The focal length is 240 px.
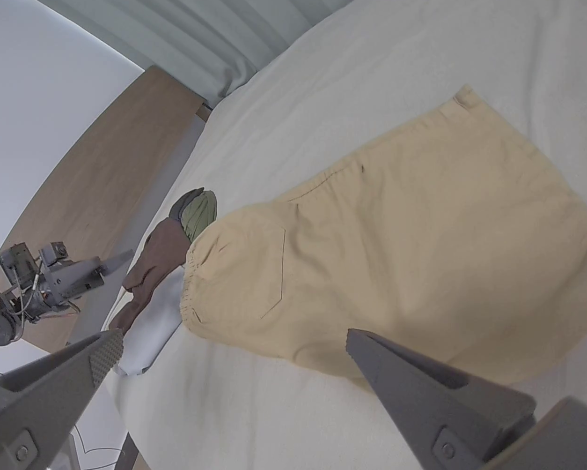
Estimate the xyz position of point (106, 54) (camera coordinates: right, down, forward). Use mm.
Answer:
(-1007, -1036, 881)

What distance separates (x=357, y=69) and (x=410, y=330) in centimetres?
48.3

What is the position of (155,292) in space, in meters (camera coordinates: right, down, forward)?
(-0.282, 0.127, 0.450)

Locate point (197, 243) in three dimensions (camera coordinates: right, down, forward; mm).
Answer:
(-161, 17, 389)

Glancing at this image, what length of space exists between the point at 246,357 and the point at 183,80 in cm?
142.1

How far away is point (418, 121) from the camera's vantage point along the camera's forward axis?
0.262m

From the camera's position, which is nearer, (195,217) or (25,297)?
(25,297)

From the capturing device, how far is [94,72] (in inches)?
32.67

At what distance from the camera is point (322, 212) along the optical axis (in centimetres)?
31.0

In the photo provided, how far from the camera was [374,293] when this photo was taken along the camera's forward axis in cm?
22.5

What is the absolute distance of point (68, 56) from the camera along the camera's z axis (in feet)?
2.327

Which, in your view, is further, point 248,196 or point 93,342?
point 248,196

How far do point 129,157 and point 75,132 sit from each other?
0.306m

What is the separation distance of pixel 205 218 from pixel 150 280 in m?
0.194

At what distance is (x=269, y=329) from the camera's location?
0.230 m

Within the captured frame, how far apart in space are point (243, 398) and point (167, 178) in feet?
3.497

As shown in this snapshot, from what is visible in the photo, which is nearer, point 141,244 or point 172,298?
point 172,298

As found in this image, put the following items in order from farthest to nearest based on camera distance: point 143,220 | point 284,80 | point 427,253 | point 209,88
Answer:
point 209,88 > point 143,220 > point 284,80 > point 427,253

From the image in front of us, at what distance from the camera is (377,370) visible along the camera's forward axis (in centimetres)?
8.4

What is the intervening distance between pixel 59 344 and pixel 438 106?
1.207 meters

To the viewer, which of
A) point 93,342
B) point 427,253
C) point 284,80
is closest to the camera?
point 93,342

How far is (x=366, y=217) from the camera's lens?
0.862ft

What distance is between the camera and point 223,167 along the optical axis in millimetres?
668
